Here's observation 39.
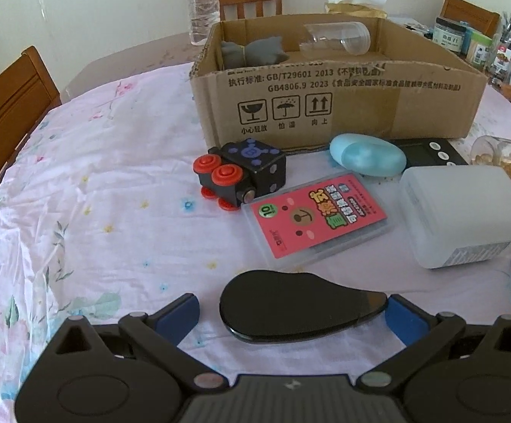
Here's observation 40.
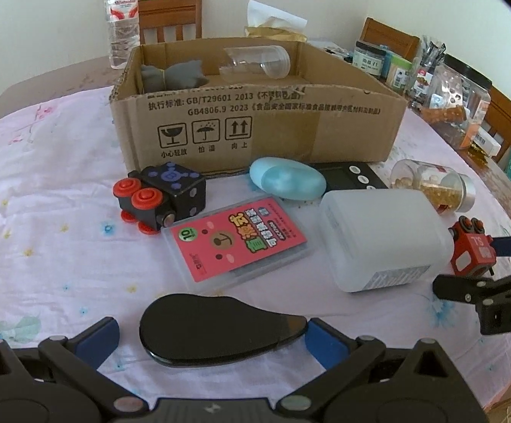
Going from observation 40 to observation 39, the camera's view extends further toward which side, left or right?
left
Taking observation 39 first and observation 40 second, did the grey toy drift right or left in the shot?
left
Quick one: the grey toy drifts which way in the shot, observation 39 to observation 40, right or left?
left
